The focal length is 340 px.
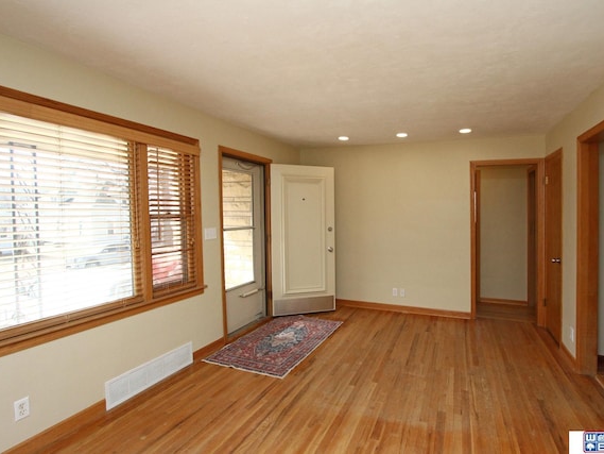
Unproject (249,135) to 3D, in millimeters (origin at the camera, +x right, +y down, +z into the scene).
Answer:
(-625, -1106, 4129)

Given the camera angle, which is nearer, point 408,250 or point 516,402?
point 516,402

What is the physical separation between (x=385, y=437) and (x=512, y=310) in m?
3.73

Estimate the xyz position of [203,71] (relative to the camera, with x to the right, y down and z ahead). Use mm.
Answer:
(-684, -1079, 2388)

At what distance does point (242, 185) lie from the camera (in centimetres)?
429

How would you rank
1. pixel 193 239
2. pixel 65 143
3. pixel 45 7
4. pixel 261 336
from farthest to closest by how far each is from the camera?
pixel 261 336, pixel 193 239, pixel 65 143, pixel 45 7

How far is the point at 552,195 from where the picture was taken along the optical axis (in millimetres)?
3784

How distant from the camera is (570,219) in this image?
10.2 feet

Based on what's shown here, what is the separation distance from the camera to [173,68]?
234cm

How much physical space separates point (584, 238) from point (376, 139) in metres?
2.57

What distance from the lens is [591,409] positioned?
2343 millimetres

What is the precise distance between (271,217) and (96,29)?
297 centimetres

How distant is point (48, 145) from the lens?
2192 millimetres

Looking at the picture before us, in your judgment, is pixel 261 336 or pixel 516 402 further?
pixel 261 336

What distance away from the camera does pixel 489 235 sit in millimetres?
5292

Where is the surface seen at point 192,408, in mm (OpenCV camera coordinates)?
(-803, 1339, 2531)

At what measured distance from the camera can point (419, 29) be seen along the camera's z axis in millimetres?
1771

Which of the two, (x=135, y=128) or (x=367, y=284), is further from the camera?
(x=367, y=284)

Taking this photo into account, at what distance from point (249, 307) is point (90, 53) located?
315 centimetres

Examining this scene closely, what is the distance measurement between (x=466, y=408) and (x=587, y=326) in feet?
4.66

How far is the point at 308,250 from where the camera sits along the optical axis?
4797 millimetres

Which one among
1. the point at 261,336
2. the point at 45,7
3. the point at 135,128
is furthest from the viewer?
the point at 261,336

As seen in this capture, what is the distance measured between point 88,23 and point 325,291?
13.0 feet
